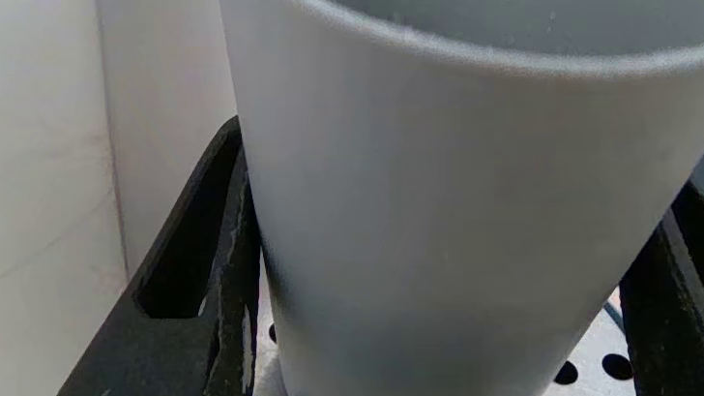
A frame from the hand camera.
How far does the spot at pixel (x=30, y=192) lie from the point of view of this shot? 11.2 cm
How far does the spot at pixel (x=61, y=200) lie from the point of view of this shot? 11.8 cm
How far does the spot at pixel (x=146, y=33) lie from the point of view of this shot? 11.6 cm
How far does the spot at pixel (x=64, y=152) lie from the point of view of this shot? 11.3 cm
